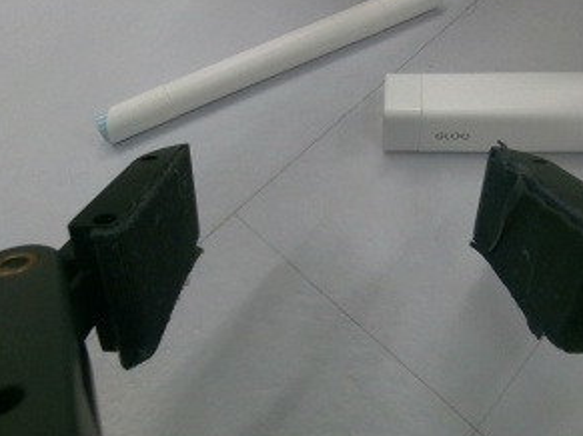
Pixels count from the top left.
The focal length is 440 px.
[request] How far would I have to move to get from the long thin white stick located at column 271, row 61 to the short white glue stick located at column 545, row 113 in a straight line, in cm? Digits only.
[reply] 9.7
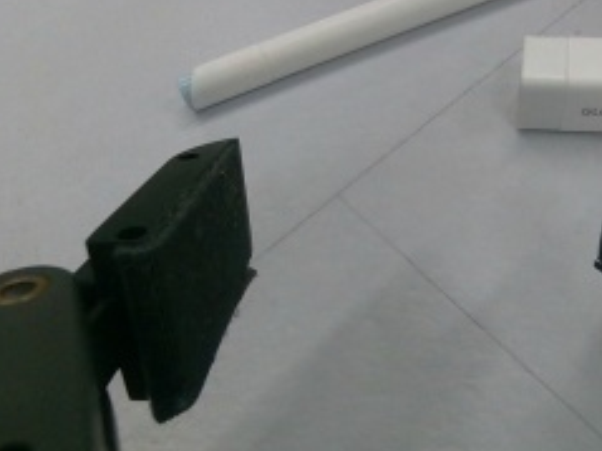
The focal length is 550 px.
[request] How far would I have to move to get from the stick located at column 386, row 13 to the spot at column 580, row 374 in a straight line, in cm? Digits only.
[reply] 12.3
